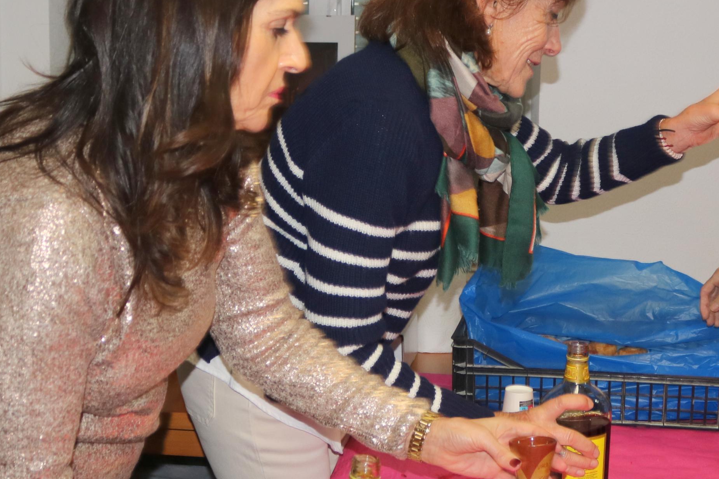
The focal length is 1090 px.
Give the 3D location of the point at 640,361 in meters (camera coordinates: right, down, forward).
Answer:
(0.48, 0.21, 1.83)

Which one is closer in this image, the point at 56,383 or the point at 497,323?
the point at 56,383

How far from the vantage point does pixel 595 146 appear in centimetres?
234

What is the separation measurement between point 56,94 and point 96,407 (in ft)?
1.15

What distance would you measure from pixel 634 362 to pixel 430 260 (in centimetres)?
40

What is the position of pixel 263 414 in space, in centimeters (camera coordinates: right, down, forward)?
(-15, 27, 173)

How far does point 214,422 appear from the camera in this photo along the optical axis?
1784 millimetres

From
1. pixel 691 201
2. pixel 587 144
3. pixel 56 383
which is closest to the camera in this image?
pixel 56 383

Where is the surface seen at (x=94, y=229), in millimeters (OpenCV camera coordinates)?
(-257, -11, 1116)

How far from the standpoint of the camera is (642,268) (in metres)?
2.20

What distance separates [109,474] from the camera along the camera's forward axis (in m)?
1.35

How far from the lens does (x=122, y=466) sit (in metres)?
1.37

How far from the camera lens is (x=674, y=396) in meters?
1.88

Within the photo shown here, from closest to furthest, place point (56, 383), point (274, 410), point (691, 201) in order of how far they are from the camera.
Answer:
point (56, 383) < point (274, 410) < point (691, 201)

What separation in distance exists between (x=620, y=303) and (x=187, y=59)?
1.24m

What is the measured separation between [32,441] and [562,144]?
154 cm

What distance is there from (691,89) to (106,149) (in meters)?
2.41

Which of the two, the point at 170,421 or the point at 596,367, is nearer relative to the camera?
the point at 596,367

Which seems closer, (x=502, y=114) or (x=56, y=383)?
(x=56, y=383)

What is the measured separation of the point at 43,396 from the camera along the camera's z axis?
1.09 m

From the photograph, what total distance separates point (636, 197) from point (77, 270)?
2.43 metres

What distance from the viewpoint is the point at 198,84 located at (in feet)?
3.76

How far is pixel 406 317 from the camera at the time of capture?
1.83 meters
